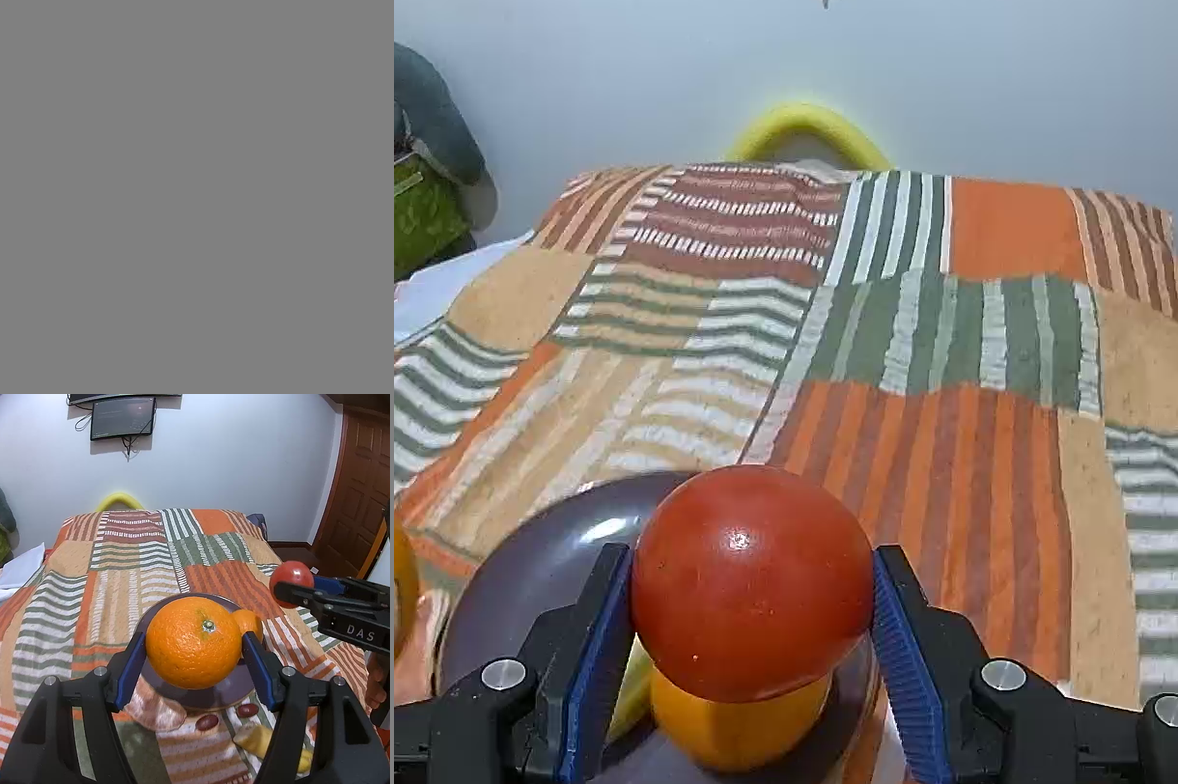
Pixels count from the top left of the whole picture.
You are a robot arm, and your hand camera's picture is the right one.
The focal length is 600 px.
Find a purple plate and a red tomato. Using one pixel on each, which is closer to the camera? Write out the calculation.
Purple plate: pixel (534, 580), depth ≈ 27.6 cm
Red tomato: pixel (753, 581), depth ≈ 9.6 cm
Compare the depths: 9.6 < 27.6
Answer: red tomato
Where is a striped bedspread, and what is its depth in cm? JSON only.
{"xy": [959, 396], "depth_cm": 34.0}
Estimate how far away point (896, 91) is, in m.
1.096
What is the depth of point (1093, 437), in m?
0.319
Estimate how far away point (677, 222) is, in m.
0.532
